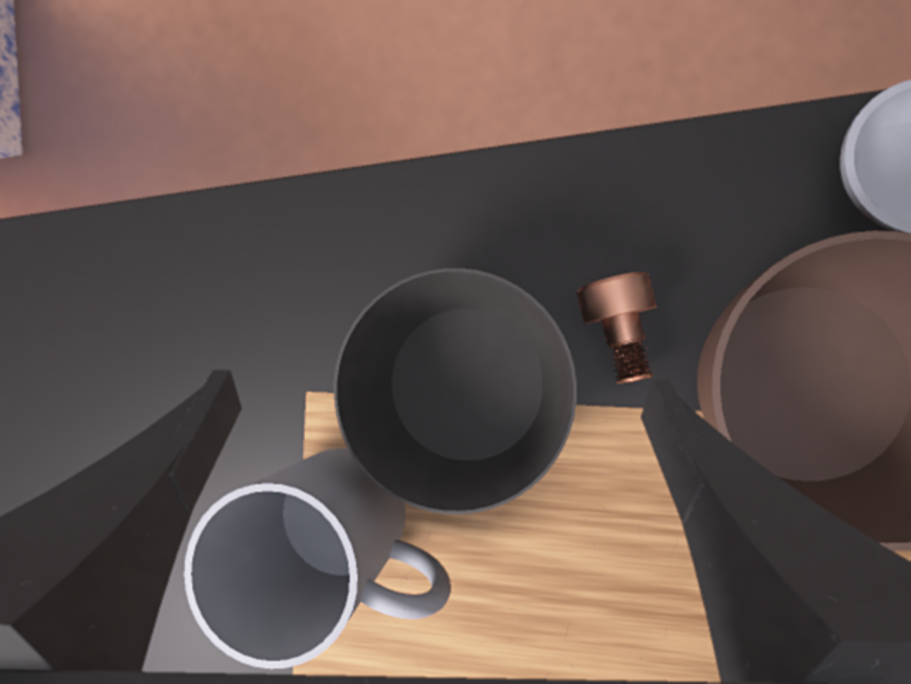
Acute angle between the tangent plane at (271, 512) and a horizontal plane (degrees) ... 90°
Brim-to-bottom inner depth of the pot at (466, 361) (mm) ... 64 millimetres
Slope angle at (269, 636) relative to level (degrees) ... 90°
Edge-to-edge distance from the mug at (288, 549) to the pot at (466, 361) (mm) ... 13 millimetres
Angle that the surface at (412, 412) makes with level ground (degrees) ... 0°
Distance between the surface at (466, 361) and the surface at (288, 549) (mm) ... 151 millimetres
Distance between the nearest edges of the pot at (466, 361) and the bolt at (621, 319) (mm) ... 21 millimetres
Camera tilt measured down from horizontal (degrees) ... 83°
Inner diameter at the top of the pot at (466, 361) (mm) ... 110 millimetres
